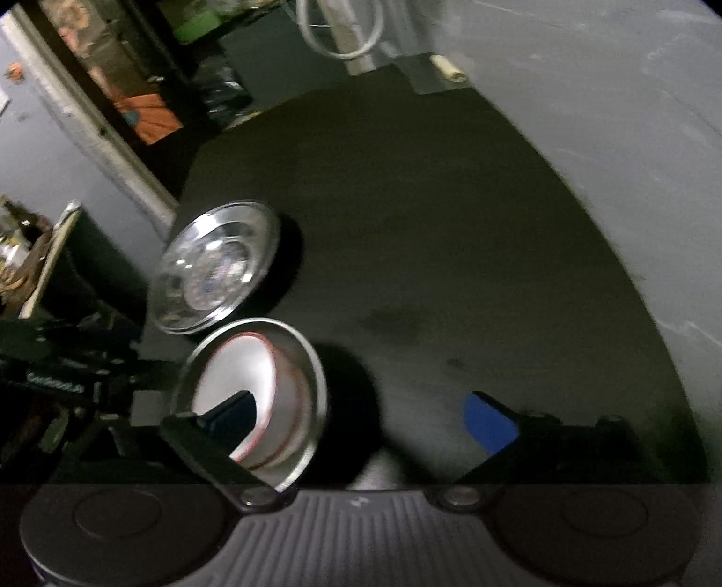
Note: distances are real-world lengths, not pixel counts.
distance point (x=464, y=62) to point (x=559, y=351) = 422 millimeters.
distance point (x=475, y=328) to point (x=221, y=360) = 179 millimeters.
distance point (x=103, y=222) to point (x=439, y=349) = 1201 millimeters.
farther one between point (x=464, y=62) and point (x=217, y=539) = Point (x=464, y=62).
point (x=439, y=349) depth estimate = 236 millimeters.
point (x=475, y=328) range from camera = 234 millimeters.
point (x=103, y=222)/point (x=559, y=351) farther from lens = Point (x=103, y=222).
